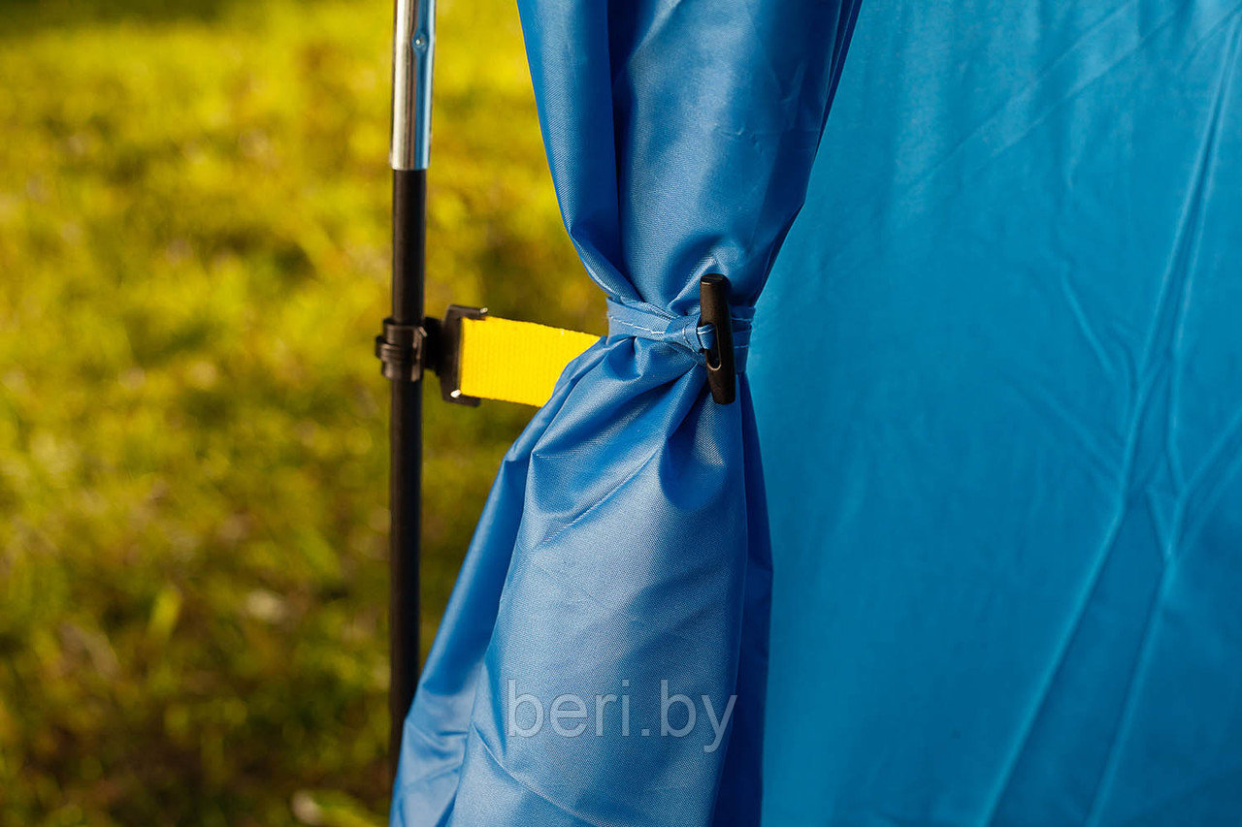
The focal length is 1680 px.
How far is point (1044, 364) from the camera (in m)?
0.564
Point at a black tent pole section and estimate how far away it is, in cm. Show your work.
Pixel: (404, 452)
Edge pixels: (394, 770), (408, 174)
Size in the image = √((408 − 394)² + (770 − 174)²) = 596 px
Physical size ≈ 20.5 cm
Depth = focal length × physical size ÷ size in the image = 1680 × 20.5 ÷ 596 = 57.8 cm
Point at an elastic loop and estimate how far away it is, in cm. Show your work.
Pixel: (679, 328)
Edge pixels: (608, 317), (749, 339)
Size in the image = √((749 − 608)² + (339 − 317)²) = 143 px
Physical size ≈ 4.1 cm
Depth = focal length × physical size ÷ size in the image = 1680 × 4.1 ÷ 143 = 48.2 cm
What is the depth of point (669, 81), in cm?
47.2
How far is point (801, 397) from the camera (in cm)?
57.5
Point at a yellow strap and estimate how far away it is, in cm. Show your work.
Pixel: (515, 358)
Edge pixels: (458, 364), (598, 339)
Size in the image = √((598 − 458)² + (364 − 339)²) = 142 px
Physical size ≈ 4.7 cm
Depth = focal length × physical size ÷ size in the image = 1680 × 4.7 ÷ 142 = 55.6 cm
